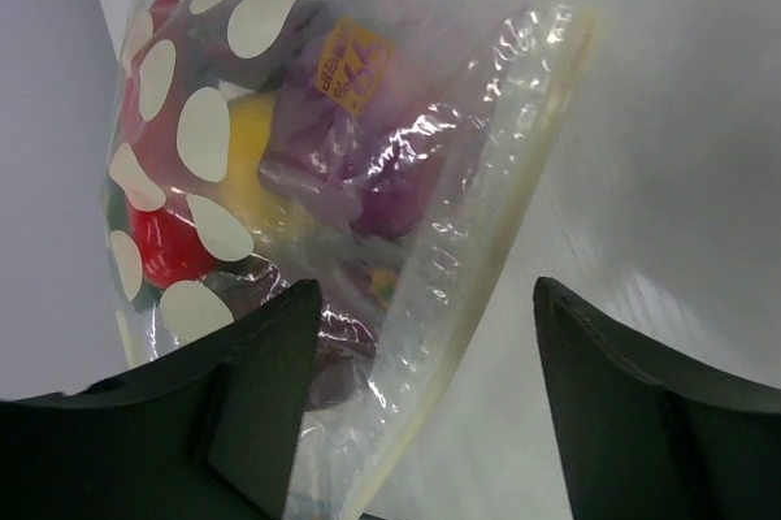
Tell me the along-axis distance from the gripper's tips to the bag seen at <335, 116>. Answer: The bag seen at <335, 116> is 2 cm ahead.
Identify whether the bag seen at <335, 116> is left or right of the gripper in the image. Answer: The bag seen at <335, 116>? left.
